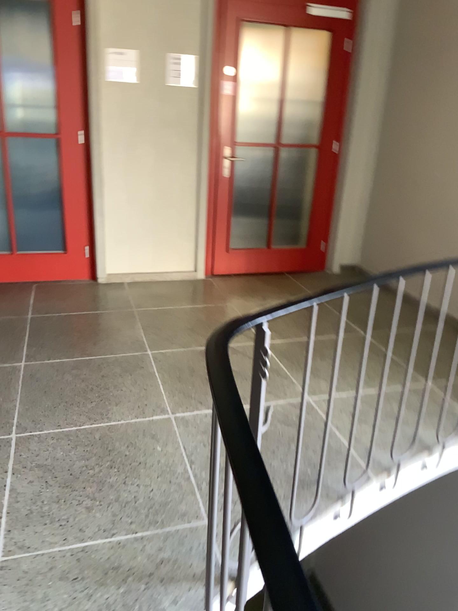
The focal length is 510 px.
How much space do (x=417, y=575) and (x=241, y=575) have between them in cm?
352

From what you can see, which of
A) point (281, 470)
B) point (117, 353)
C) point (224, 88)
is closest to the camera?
point (281, 470)

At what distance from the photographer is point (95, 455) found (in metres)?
2.13

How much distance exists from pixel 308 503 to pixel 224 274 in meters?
2.78

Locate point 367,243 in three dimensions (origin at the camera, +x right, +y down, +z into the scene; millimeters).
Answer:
(1246, -546, 4645)

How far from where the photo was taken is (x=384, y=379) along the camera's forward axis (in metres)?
2.14

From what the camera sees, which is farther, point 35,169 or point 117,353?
point 35,169

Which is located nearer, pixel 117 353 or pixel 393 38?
pixel 117 353

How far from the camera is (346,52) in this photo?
407cm

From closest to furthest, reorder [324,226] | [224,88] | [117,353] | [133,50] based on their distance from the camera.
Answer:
[117,353] < [133,50] < [224,88] < [324,226]

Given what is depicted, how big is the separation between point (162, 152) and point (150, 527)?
290 cm

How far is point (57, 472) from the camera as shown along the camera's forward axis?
202cm

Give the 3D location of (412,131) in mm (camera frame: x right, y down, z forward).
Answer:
(1420, -1339, 3980)

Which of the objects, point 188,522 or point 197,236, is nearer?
point 188,522

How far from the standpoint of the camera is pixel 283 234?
16.4 feet

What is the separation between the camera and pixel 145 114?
379 centimetres

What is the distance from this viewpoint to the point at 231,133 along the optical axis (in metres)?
4.07

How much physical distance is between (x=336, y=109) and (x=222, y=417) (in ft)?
12.9

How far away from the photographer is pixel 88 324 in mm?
3316

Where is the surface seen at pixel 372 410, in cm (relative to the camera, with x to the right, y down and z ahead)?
(68, 51, 247)

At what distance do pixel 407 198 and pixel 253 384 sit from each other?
3177 millimetres

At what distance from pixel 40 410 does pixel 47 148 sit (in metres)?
2.18

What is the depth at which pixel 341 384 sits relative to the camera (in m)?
2.74
